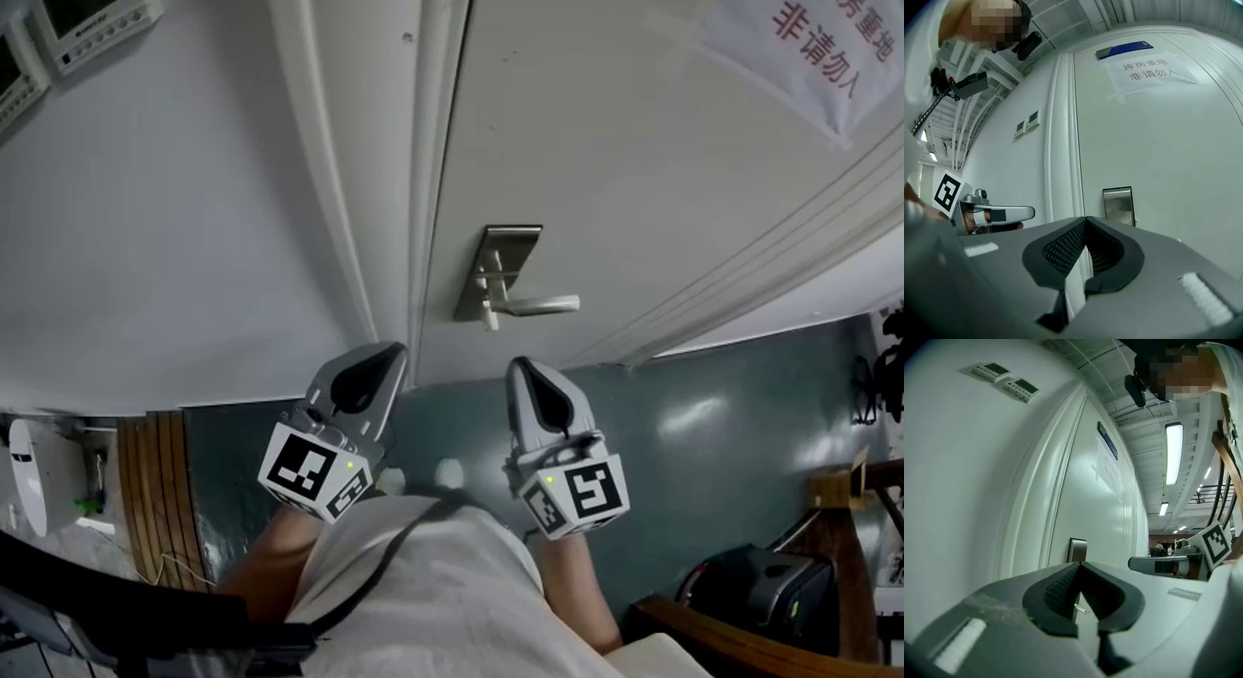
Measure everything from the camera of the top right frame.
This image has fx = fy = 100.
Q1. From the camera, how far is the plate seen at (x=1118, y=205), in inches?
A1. approximately 8.1in

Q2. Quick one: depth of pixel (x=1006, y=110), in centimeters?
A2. approximately 72.1cm

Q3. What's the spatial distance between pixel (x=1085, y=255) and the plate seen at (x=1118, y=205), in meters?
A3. approximately 0.182m

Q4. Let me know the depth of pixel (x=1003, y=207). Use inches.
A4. approximately 5.8in

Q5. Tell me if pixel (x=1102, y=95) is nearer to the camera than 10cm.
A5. nope

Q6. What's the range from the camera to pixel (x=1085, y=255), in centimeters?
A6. approximately 23.1cm

